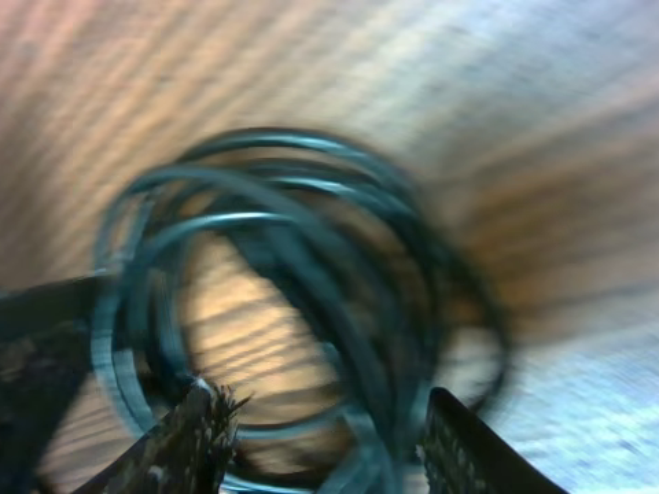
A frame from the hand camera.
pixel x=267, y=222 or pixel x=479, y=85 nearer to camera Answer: pixel x=479, y=85
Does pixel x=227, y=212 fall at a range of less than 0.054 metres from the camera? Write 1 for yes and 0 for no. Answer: 0
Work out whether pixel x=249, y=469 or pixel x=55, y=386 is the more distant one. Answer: pixel x=249, y=469
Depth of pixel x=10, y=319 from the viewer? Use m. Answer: 0.113 metres
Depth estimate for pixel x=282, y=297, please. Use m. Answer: 0.129 metres
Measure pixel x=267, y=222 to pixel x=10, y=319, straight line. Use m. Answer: 0.069 metres
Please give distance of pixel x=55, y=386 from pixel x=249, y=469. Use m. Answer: 0.068 metres
